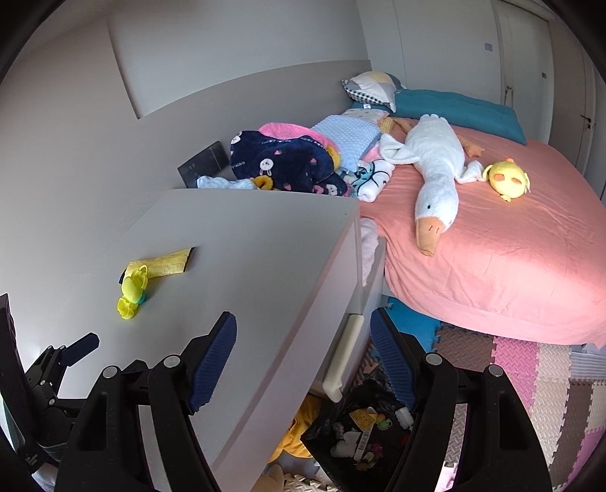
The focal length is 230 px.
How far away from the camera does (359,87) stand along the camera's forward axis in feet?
4.286

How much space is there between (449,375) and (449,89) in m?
2.949

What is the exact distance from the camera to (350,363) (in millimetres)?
536

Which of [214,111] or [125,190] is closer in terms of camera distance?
[125,190]

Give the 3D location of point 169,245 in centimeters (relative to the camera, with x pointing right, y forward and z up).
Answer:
(-22.8, 34.7, 1.6)

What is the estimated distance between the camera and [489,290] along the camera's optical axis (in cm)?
59.1

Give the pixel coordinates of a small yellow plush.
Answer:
[508,178]

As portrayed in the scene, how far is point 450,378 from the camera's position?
61mm

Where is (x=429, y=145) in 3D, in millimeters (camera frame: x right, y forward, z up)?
(492, 742, 427)

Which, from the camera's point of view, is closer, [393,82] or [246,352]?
[246,352]

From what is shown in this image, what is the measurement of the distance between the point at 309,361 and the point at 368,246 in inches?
16.85

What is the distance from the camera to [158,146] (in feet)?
1.521

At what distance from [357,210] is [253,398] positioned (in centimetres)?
26.8

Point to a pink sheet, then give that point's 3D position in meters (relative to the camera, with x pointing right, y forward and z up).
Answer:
[492, 265], at (0.585, 0.544, -0.034)

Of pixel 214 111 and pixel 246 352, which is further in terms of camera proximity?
pixel 214 111

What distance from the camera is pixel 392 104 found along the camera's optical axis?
1294 mm

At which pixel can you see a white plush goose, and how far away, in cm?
(436,167), 68.6 cm

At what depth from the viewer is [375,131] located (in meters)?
0.901

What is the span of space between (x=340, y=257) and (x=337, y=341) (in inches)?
11.69

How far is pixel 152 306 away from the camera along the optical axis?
0.257 meters

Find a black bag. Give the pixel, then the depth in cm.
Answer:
(364, 428), 62.5 cm
